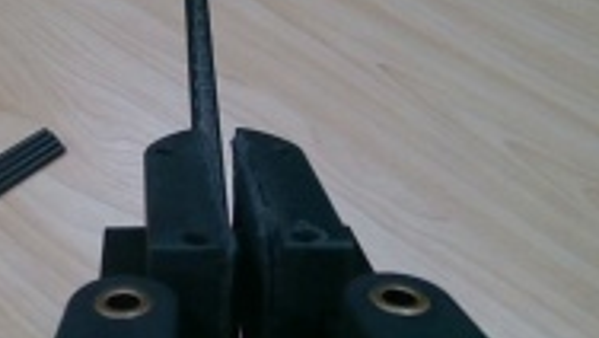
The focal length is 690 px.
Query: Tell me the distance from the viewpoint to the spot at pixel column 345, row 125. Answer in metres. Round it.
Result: 0.35m
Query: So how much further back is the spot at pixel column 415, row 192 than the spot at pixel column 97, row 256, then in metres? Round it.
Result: 0.04m
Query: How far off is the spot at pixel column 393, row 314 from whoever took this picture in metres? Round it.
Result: 0.07m
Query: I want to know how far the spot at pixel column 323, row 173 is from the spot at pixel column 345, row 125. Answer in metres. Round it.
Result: 0.03m
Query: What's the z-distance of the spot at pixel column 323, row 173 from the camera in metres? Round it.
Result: 0.33m
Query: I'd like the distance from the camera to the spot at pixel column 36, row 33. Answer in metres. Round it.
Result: 0.37m
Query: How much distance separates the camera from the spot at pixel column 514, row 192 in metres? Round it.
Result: 0.34m
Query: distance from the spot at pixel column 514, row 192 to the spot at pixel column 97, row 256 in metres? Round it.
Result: 0.19m
